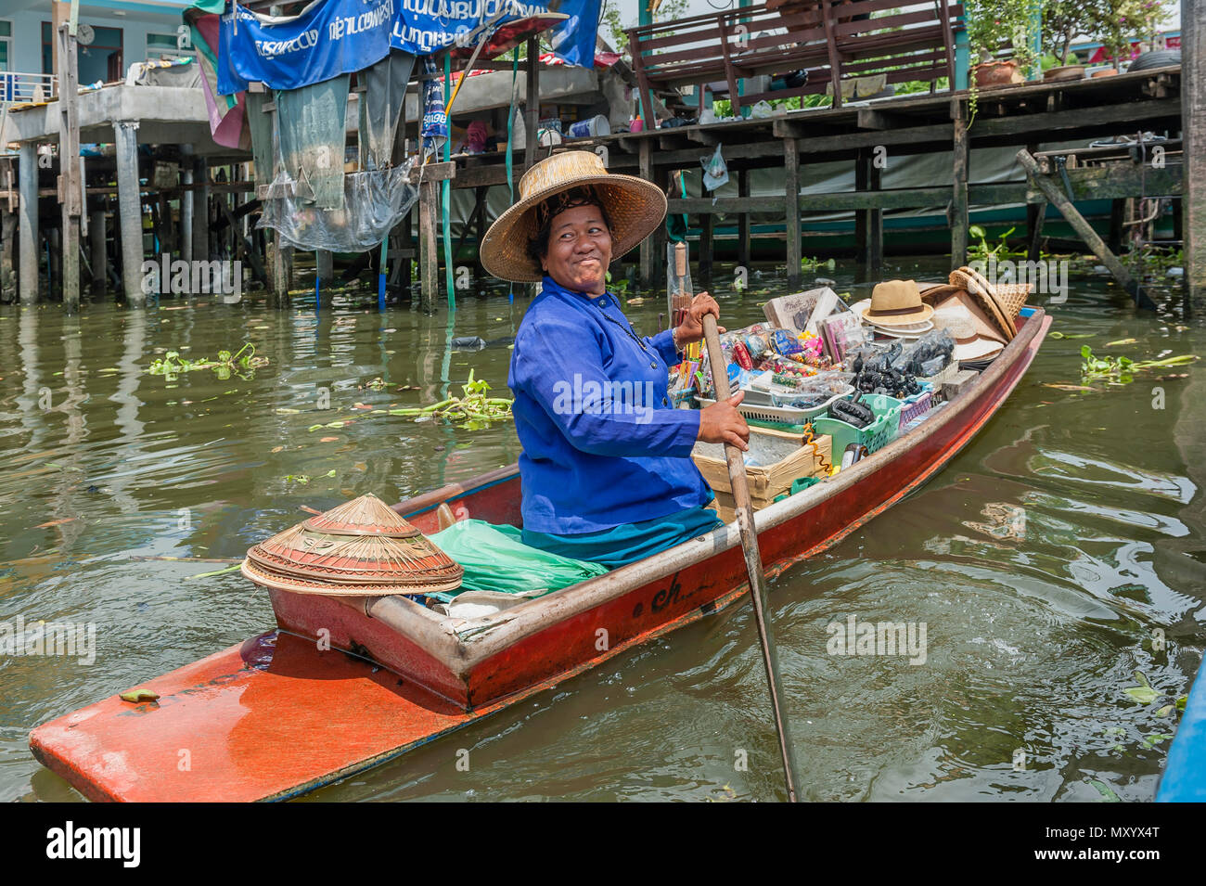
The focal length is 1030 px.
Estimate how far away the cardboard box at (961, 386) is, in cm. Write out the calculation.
Edges: (940, 394), (978, 371)
Actual span ≈ 26.4 cm
Apparent span = √((978 − 940)² + (394 − 371)²) = 44 px
Depth = focal length × actual span / apparent span = 1030 × 26.4 / 44 = 618.0 cm
